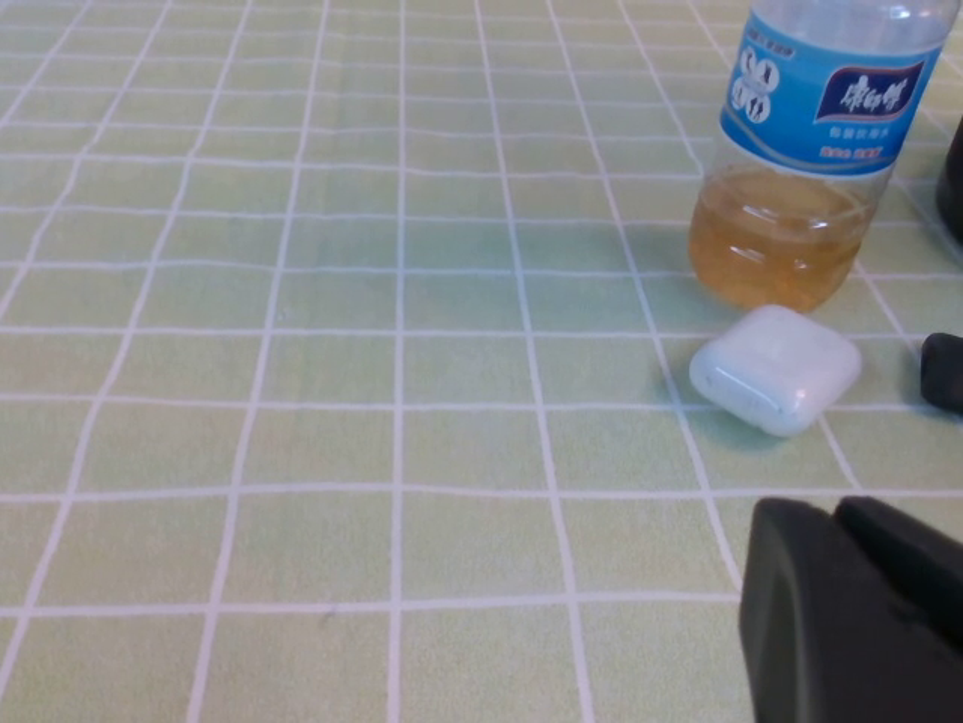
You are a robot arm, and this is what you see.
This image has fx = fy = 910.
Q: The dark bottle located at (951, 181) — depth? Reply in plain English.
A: The dark bottle located at (951, 181) sits about 40.1 centimeters away.
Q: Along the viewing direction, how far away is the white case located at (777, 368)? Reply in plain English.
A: I'd estimate 29.3 centimeters.
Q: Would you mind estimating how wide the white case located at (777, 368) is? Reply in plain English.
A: The white case located at (777, 368): about 4.1 centimeters.
